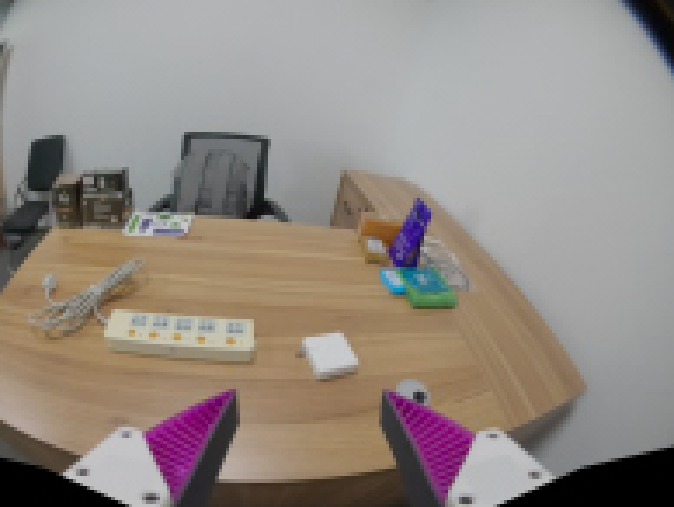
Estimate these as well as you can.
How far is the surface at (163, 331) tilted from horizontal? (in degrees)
Roughly 2°.
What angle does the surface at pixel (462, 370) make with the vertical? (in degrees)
Roughly 90°.
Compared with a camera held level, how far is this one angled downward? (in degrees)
Roughly 30°.
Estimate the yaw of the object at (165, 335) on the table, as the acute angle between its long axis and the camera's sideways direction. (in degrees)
Roughly 13°.
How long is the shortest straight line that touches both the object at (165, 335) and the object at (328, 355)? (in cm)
Roughly 9 centimeters.
